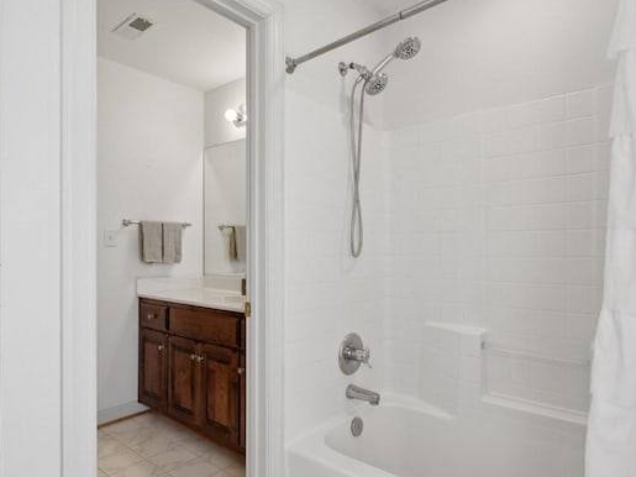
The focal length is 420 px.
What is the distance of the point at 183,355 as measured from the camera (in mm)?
2618

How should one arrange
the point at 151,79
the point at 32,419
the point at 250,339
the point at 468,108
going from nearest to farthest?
the point at 32,419, the point at 250,339, the point at 468,108, the point at 151,79

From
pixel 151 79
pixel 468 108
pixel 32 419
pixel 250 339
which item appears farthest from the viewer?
pixel 151 79

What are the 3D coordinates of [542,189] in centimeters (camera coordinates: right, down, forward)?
(90, -20, 171)

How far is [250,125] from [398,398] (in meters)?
1.43

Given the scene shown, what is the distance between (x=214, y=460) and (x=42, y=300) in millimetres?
1777

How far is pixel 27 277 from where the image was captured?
996mm

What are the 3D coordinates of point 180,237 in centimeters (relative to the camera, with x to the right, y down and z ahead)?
(-106, 0, 327)

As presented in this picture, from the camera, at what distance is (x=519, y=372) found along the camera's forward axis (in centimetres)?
176

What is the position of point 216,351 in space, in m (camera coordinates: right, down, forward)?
(-0.57, 0.64, 2.38)

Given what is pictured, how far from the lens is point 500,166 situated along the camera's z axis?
5.98 feet

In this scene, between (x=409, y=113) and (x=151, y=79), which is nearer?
(x=409, y=113)

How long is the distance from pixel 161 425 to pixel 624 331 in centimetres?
276

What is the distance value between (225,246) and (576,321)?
238 cm

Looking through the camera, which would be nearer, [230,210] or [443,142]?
[443,142]

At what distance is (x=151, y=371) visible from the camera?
2919 millimetres

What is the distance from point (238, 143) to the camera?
10.6 feet

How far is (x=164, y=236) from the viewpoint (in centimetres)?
316

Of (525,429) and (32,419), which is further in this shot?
(525,429)

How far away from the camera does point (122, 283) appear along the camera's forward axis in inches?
118

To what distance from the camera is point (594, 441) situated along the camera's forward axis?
107 cm

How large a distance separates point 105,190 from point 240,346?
1559mm

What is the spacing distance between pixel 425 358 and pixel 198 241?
214 cm
